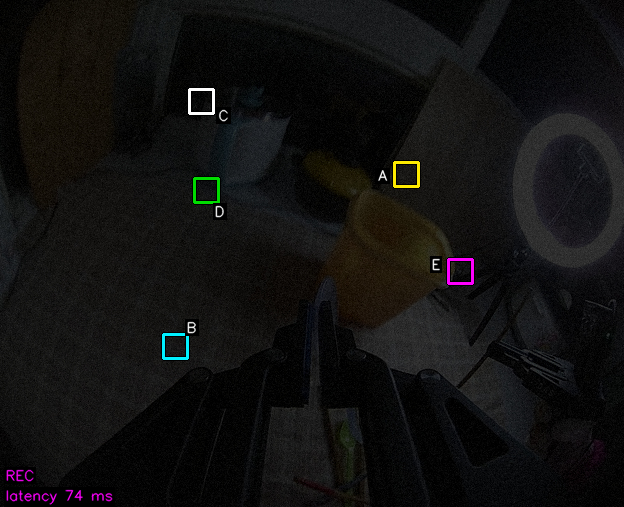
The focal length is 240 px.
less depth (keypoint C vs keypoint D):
Keypoint D
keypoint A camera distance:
515 mm
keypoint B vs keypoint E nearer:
Keypoint B
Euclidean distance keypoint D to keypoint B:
294 mm
